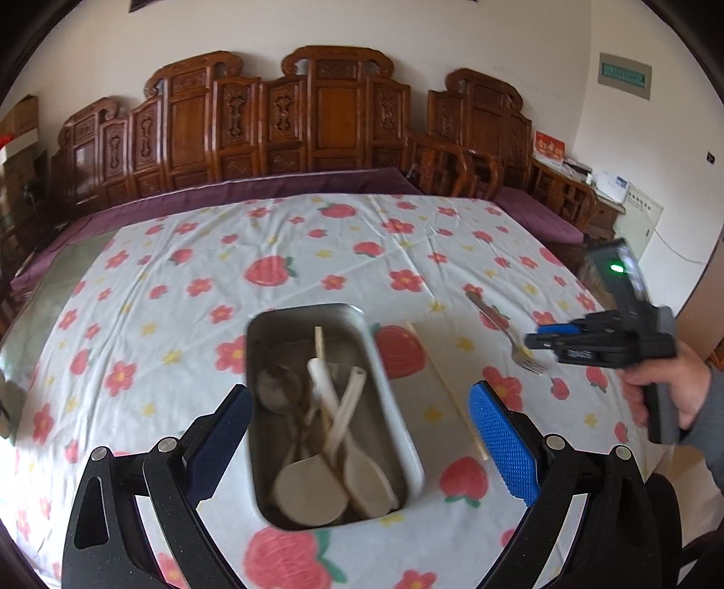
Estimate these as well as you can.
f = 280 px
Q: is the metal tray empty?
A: No, it has utensils in it.
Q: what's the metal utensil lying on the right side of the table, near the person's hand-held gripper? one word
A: Fork
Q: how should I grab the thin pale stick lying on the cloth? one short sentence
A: Close the jaws gently around its middle, across its length.
Q: How far from the metal fork seen at 497,326 is the spot at 259,386 (cm)? Reply in plain English.
A: It's about 31.7 cm.
